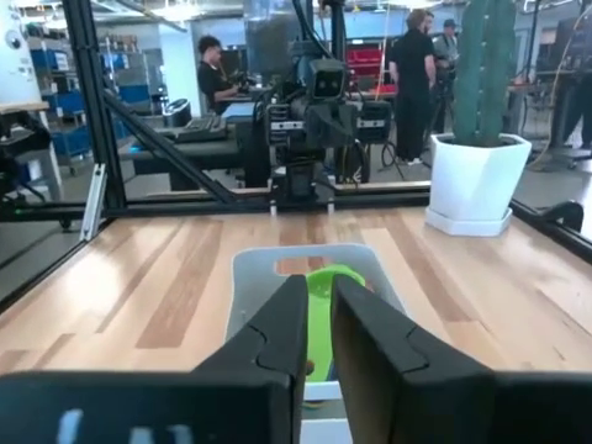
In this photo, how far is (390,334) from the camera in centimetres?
7.2

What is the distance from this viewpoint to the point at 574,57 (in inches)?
154.76

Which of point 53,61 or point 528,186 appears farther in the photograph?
point 53,61

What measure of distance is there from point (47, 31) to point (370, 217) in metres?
4.892

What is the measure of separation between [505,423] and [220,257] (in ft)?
1.837

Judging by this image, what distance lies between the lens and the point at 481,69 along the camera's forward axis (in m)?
0.577

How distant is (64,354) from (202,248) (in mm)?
263

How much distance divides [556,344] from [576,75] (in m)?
4.623

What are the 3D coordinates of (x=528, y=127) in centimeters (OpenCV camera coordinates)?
(240.6, -97.8, 424.3)

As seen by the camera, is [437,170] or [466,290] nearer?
[466,290]

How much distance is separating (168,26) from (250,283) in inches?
162.74

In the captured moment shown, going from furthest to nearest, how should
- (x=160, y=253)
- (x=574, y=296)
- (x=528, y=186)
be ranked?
(x=528, y=186) > (x=160, y=253) > (x=574, y=296)

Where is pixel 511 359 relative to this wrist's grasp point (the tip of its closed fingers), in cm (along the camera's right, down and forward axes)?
(18.2, 10.2, 24.8)

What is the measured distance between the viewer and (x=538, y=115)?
4184 mm

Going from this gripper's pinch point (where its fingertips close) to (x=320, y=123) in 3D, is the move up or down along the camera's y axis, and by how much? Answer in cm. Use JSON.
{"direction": "up", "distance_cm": 15.9}

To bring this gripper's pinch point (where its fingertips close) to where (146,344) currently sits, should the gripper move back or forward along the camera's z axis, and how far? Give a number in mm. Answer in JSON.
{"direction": "forward", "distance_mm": 282}

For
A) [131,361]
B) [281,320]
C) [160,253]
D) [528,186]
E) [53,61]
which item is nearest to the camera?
[281,320]

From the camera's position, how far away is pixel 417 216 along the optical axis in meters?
0.709

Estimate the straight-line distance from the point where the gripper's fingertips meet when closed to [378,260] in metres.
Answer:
0.296

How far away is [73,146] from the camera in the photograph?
13.844ft

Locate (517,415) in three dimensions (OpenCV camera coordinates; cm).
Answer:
(2.0, 1.8, 3.7)

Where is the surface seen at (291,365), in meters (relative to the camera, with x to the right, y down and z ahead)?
(-0.001, 0.022, 0.063)

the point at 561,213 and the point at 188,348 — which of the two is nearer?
the point at 188,348

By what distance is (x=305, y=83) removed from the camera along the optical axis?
0.615 m

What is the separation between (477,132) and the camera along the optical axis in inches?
24.01

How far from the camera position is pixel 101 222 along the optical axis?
746 millimetres

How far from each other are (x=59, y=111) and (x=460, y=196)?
4772 mm
